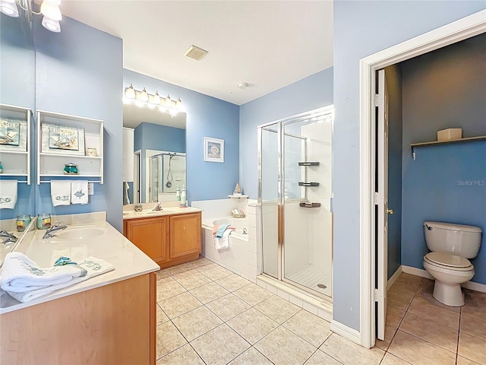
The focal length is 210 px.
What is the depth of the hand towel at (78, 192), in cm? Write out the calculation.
Edge pixels: (79, 180), (79, 204)
Physical size ~ 22.4 cm
Apparent size = 204 - 180 = 24 px
Depth = focal length * physical size / apparent size = 210 * 22.4 / 24 = 196.0 cm
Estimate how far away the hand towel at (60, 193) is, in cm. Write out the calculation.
Edge pixels: (60, 180), (60, 205)
Physical size ~ 23.0 cm
Apparent size = 205 - 180 = 25 px
Depth = focal length * physical size / apparent size = 210 * 23.0 / 25 = 193.2 cm
